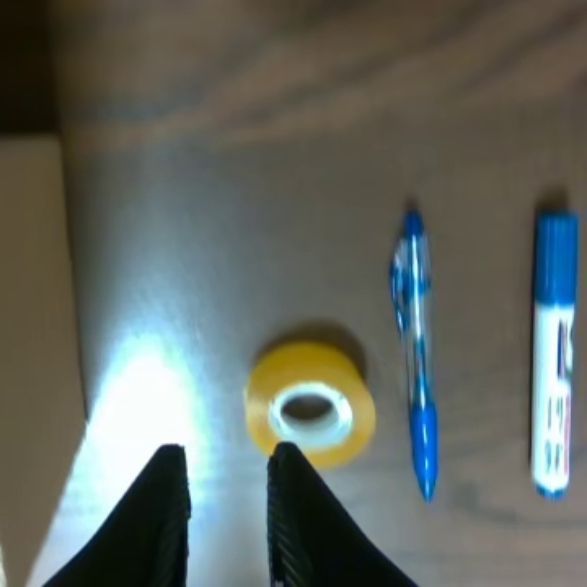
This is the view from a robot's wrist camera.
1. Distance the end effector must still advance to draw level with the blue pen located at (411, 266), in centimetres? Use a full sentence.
The along-axis distance from the fingertips to the blue pen located at (411, 266) works out to 13.3 cm.
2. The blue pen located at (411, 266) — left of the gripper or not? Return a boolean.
False
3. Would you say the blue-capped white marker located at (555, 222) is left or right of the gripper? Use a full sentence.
To bring the tool in line with the blue-capped white marker located at (555, 222), nudge it right.
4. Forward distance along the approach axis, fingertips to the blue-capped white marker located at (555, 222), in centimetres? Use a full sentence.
Along the tool axis, the blue-capped white marker located at (555, 222) sits beyond the tool tip by 13.2 cm.
